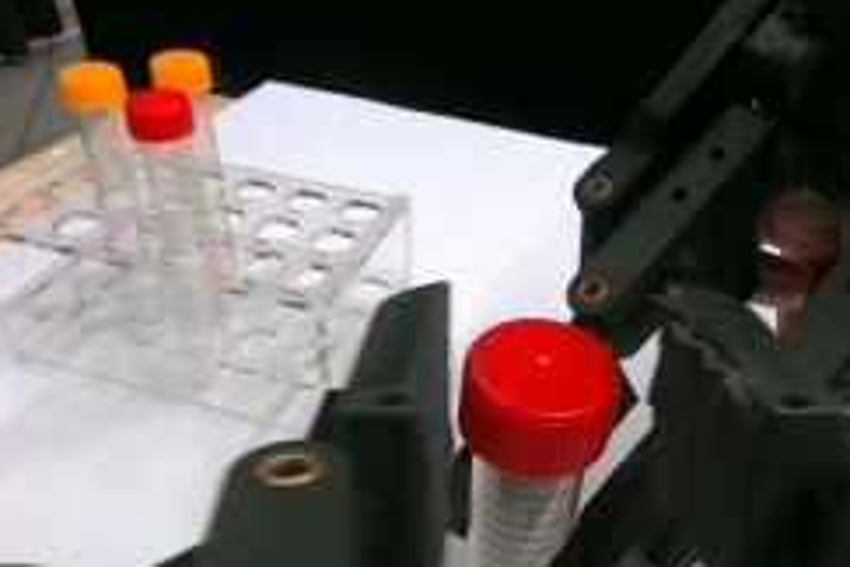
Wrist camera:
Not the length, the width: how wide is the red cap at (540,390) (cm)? 1.9 cm
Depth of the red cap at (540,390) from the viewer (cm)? 9.7 cm
